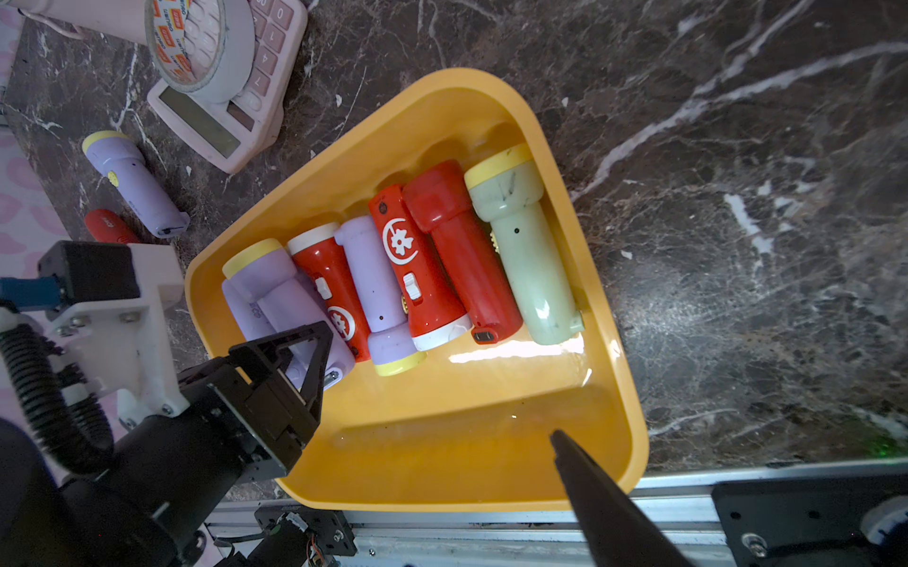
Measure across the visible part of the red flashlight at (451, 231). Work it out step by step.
Actual size ≈ 12.2 cm
Opposite edges: (426, 170), (498, 341)
Size in pixels = sqrt((498 - 426)^2 + (341 - 170)^2) = 186 px
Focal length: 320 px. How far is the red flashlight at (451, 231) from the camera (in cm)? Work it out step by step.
Distance = focal length * actual size / size in pixels = 320 * 12.2 / 186 = 21.0 cm
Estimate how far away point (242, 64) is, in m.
0.276
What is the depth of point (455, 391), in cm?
28.3
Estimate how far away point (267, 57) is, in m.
0.279
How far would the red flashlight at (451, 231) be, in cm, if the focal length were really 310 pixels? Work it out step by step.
Distance = focal length * actual size / size in pixels = 310 * 12.2 / 186 = 20.3 cm
